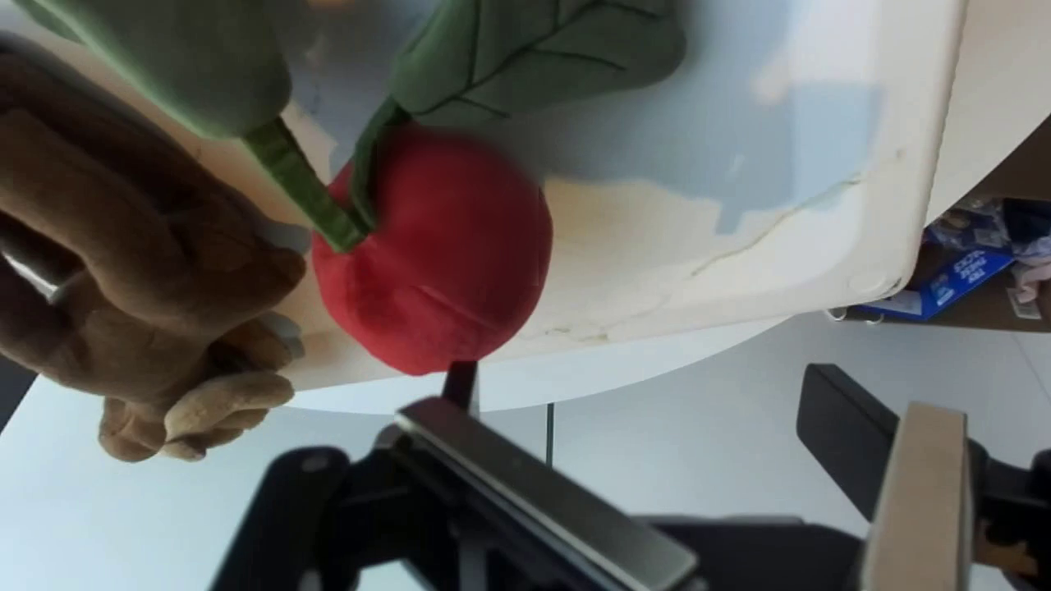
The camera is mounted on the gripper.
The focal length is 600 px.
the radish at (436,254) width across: 7 cm.
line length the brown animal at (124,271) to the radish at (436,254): 10 cm.
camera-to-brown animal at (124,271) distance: 19 cm.
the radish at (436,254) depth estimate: 17 cm.
